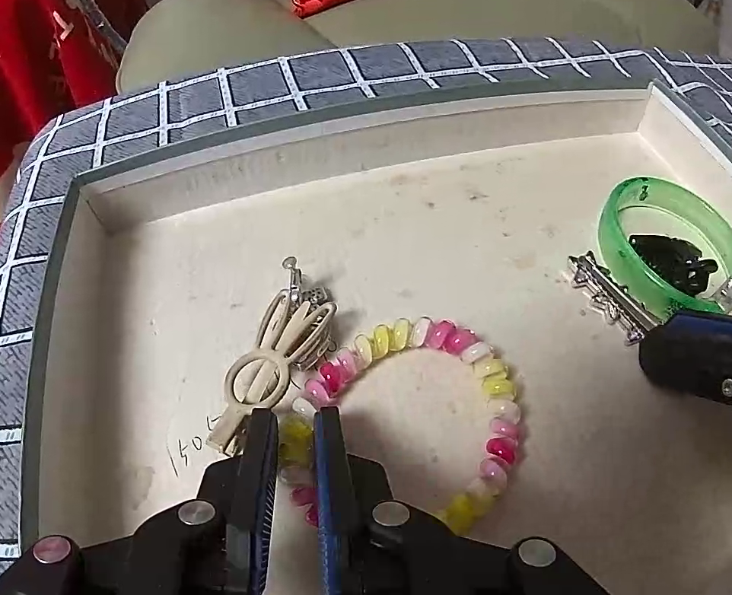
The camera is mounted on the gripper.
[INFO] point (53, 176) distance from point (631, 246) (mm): 276
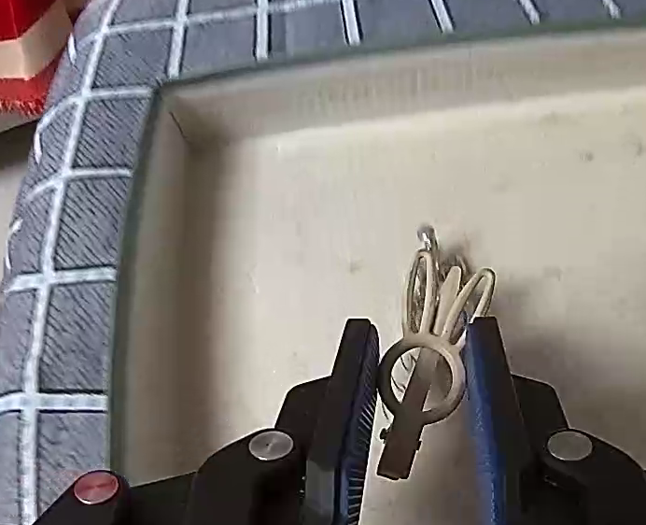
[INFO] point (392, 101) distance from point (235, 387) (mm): 104
